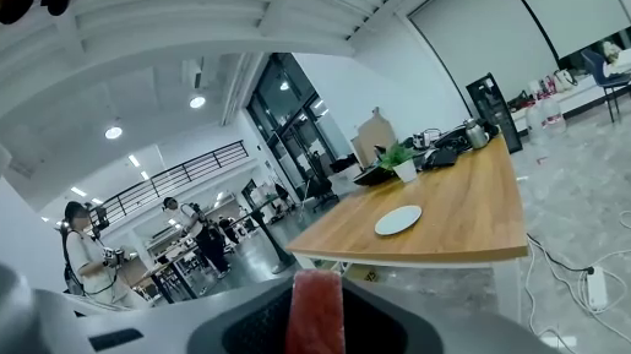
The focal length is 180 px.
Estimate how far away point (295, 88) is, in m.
4.426
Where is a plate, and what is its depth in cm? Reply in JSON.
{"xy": [397, 221], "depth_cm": 54.5}
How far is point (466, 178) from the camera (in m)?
0.519
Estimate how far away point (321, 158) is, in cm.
448.1
